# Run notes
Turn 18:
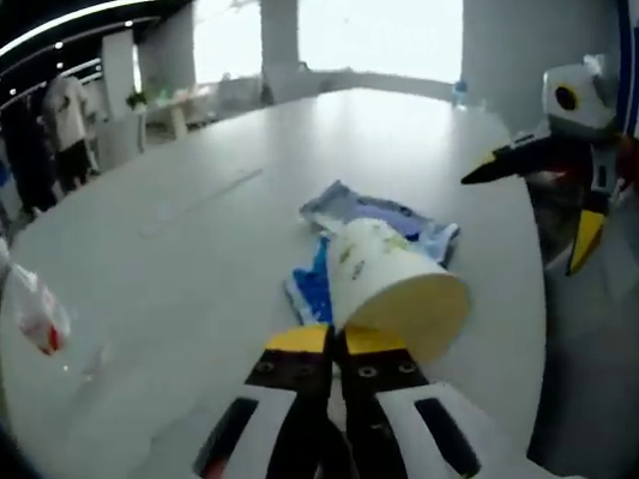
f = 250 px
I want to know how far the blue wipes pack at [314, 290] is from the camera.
~0.264 m
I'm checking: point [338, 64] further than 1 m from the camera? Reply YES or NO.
YES
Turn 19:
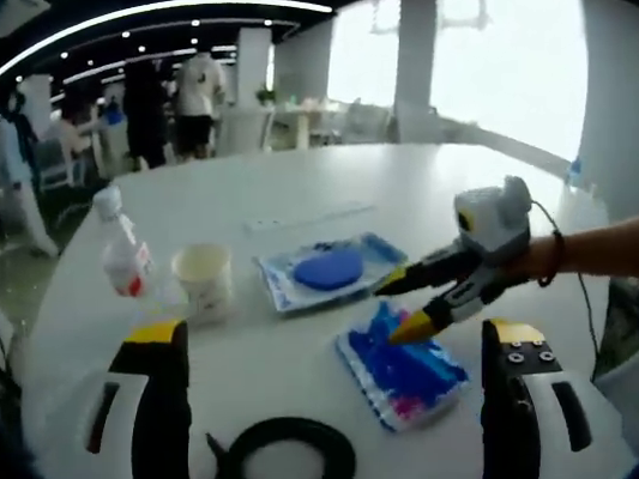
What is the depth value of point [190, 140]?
~2.122 m
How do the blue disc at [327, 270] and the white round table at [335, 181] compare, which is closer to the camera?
the blue disc
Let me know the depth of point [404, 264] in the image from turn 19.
~0.372 m
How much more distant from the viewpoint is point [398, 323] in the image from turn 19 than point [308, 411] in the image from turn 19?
~0.051 m
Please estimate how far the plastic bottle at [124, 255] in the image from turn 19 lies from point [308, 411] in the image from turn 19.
~0.233 m
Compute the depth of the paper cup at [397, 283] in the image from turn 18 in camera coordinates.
~0.091 m
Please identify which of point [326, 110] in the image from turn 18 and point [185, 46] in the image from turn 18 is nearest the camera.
point [326, 110] in the image from turn 18
